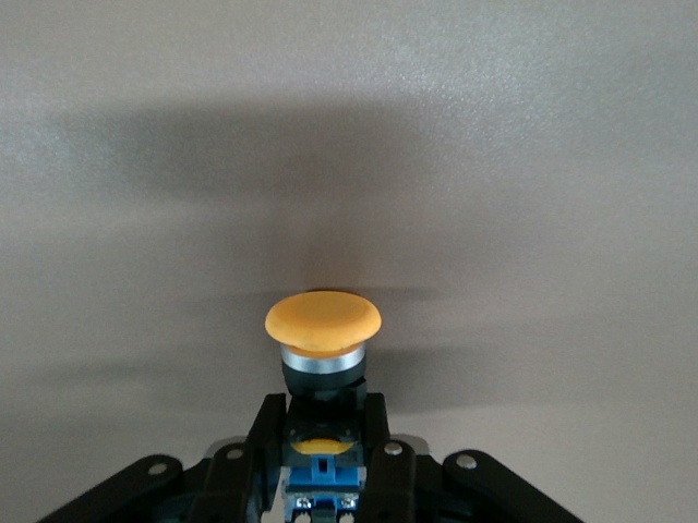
the orange-yellow cap at pixel <324, 318> z distance from camera: 139 millimetres
the surface at <167, 376> or the surface at <480, 114> in front: The surface at <480, 114>
the surface at <194, 360> depth estimate: 167 millimetres
direct distance the surface at <322, 276>–the orange-yellow cap at pixel <324, 318>: 21 millimetres
the surface at <364, 57> range from camera: 131 millimetres
the surface at <433, 32> vs the surface at <322, 276> nearer camera: The surface at <433, 32>
camera range to the surface at <383, 60>: 131 millimetres
3D dist the surface at <480, 114> to the surface at <194, 360>: 138 millimetres
